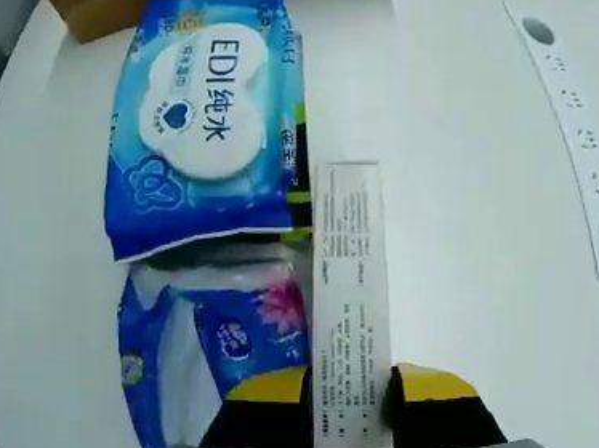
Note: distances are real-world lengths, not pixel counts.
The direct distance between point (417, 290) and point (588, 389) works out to 7 inches.
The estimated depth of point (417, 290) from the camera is 7 inches.
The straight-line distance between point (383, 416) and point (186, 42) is 9 inches.
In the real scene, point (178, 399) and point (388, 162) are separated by 7 inches, point to point.
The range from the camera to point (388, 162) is 8 inches.
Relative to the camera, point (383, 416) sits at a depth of 4 inches.
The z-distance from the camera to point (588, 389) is 6 inches.
